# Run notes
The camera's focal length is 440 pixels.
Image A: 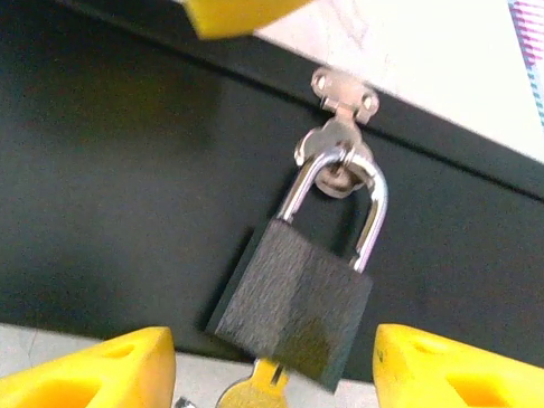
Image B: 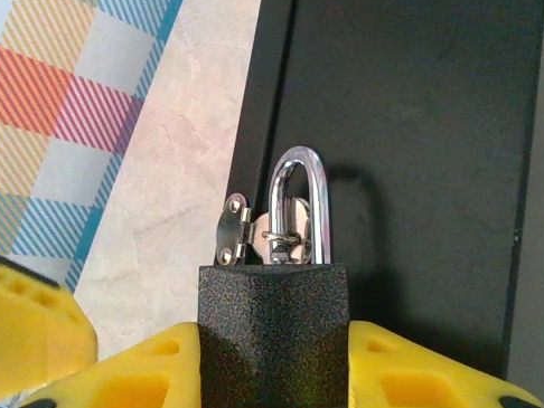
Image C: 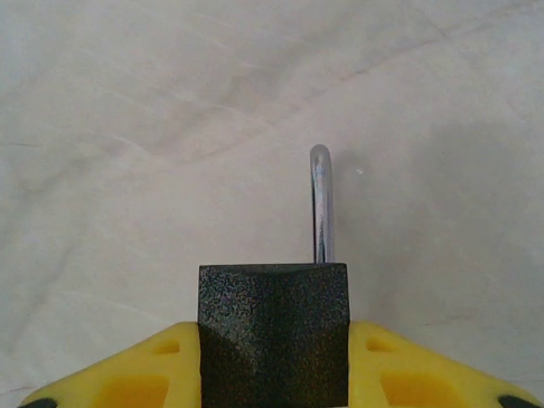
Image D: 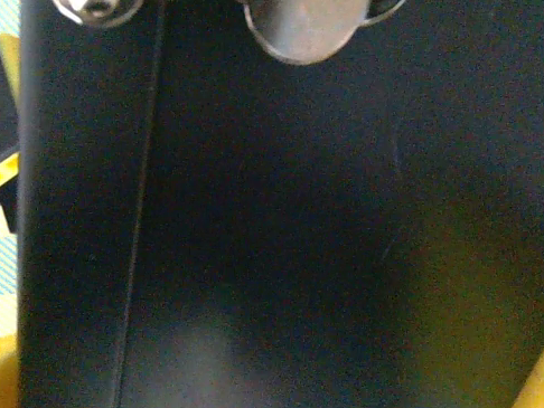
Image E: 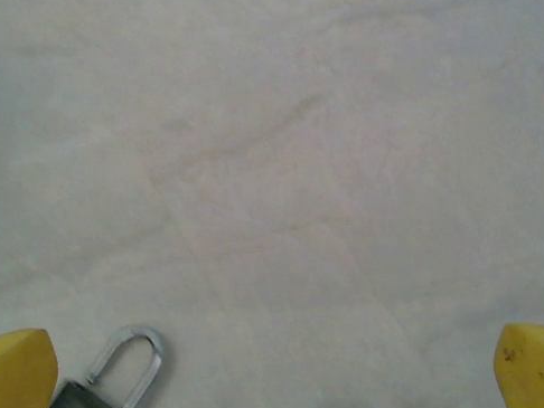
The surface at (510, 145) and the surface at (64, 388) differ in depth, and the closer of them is the surface at (64, 388).
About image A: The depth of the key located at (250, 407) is 4 inches.
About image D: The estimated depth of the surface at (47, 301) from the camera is 3 inches.
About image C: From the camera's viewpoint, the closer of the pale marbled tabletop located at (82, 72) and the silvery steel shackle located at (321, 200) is the silvery steel shackle.
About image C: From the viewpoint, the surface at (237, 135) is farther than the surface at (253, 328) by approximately 2 inches.
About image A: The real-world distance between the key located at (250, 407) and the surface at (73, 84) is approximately 4 inches.
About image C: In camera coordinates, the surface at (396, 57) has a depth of 5 inches.
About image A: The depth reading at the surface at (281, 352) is 4 inches.
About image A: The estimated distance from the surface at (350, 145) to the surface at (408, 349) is 3 inches.
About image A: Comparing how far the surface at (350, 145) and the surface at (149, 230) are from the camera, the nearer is the surface at (149, 230).
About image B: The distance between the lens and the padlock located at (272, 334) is 3 inches.
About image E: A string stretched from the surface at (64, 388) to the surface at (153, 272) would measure 2 inches.
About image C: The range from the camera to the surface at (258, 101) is 5 inches.
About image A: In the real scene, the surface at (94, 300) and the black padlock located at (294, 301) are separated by 2 inches, point to point.
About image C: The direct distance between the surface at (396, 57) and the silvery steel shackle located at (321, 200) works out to 2 inches.
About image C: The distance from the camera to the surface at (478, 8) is 4 inches.
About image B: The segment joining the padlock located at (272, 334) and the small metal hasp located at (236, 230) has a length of 2 inches.
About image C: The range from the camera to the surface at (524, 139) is 4 inches.
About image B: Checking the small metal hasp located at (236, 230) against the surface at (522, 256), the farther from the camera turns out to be the small metal hasp located at (236, 230).
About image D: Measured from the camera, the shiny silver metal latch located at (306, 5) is 2 inches away.
